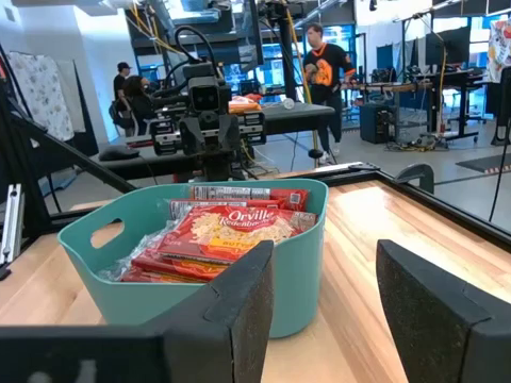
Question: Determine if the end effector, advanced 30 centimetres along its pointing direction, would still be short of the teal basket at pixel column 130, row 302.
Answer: no

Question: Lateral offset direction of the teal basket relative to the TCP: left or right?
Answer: left

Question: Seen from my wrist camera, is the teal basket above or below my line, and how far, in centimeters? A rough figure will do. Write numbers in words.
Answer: sixteen centimetres down

